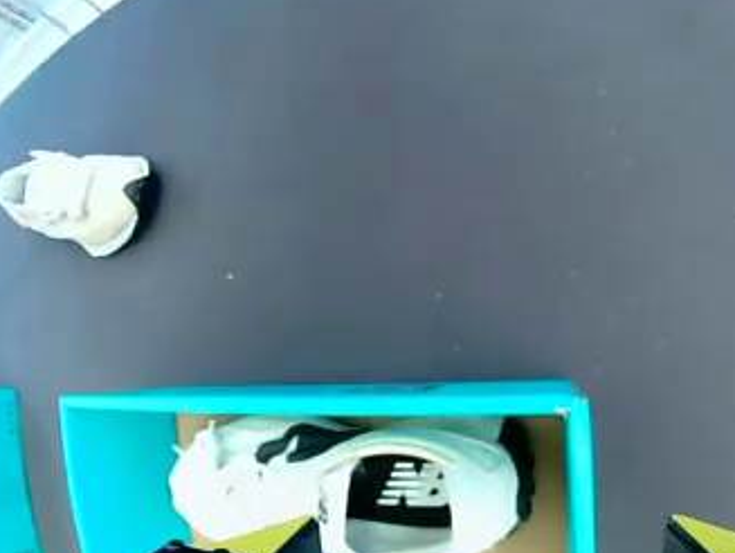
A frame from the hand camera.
<question>distance from the spot at pixel (594, 1) to the spot at pixel (486, 376) in cm?</question>
<answer>35.0</answer>
<question>Which is farther away in this picture, the spot at pixel (237, 419) or the spot at pixel (572, 284)?</question>
<answer>spot at pixel (237, 419)</answer>
<question>Depth of the spot at pixel (639, 430) from the viewer in cm?</question>
<answer>28.0</answer>
